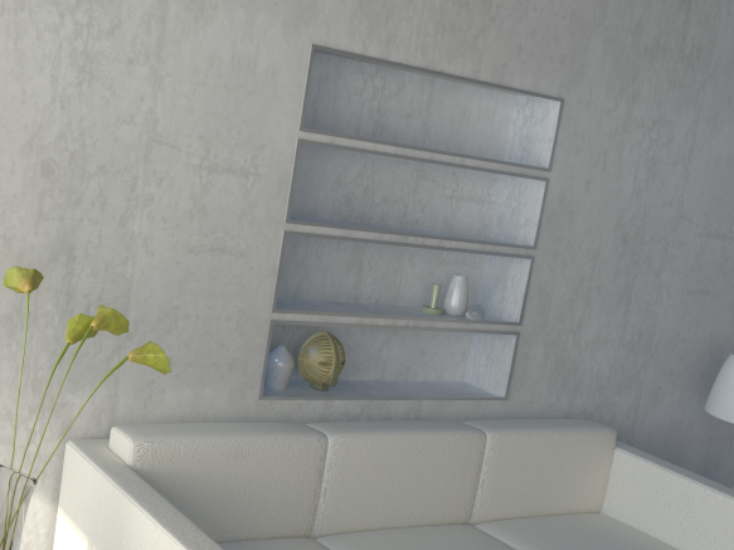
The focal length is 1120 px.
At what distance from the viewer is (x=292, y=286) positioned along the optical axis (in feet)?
11.1

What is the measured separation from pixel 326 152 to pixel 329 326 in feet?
1.77

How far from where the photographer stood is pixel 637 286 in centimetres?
390

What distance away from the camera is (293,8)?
2.96m

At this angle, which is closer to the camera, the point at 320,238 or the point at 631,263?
the point at 320,238

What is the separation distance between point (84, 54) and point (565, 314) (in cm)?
182

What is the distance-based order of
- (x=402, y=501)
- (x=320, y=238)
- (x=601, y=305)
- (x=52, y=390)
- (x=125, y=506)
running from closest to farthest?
(x=125, y=506)
(x=52, y=390)
(x=402, y=501)
(x=320, y=238)
(x=601, y=305)

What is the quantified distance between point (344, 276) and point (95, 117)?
1.02 metres

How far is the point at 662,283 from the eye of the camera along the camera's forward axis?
3.97 meters

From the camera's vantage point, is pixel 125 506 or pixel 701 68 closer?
pixel 125 506

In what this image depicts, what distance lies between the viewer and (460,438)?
3.26 m

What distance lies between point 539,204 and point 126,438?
5.13ft

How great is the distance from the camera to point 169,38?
279cm

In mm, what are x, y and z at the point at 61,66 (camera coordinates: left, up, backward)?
(717, 489, -2657)

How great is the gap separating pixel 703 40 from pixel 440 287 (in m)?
1.28

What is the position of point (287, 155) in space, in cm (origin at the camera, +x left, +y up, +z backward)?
(21, 32, -303)

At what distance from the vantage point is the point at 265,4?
2915 mm

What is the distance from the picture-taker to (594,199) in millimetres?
3703

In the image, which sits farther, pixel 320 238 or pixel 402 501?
pixel 320 238

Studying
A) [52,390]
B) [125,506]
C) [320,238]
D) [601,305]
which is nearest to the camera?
[125,506]

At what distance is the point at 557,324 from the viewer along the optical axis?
3.72 m

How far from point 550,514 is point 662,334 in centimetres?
88

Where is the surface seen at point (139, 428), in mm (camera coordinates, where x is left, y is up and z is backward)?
(570, -384, -2783)
